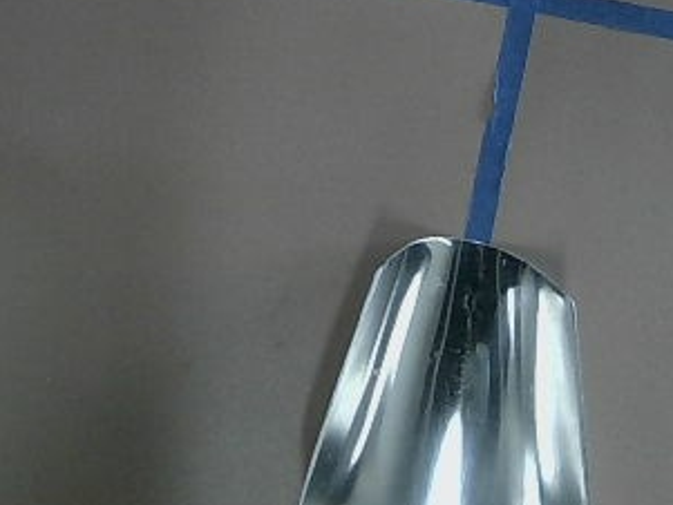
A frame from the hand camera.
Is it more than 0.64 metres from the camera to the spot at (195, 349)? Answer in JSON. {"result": false}
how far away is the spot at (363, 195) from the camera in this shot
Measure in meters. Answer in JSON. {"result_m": 0.368}
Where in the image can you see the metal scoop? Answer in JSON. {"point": [448, 490]}
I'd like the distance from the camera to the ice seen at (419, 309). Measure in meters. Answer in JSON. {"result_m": null}
